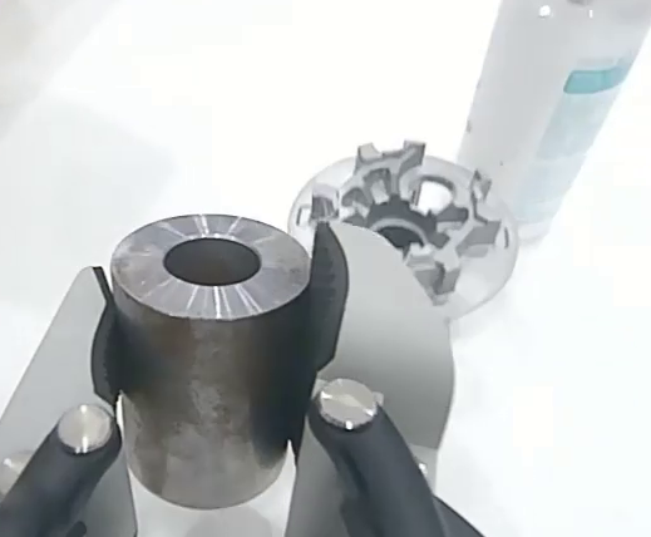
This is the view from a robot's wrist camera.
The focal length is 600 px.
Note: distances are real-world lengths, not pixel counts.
The vector from the spot at pixel <215, 456> to the spot at pixel <119, 94> has a length of 20.8 centimeters.
Taking depth into account, the spot at pixel <279, 167> and the spot at pixel <210, 449> are 15.4 centimeters apart.
The distance from the camera to the spot at pixel <119, 94> comes out to 26.9 centimeters.
Between the spot at pixel <173, 132> and the spot at pixel <210, 449>, the more distant from the lens is the spot at pixel <173, 132>.
Between the spot at pixel <215, 456> and the spot at pixel <279, 167>, the object deeper in the scene is the spot at pixel <279, 167>.
A straight line from the spot at pixel <173, 132> to the spot at pixel <48, 508> would be 20.7 centimeters long.
Measured from the camera, the spot at pixel <48, 508> is 7.2 centimeters away.
The z-distance from the camera to the spot at pixel <67, 439> is 8.0 centimeters.
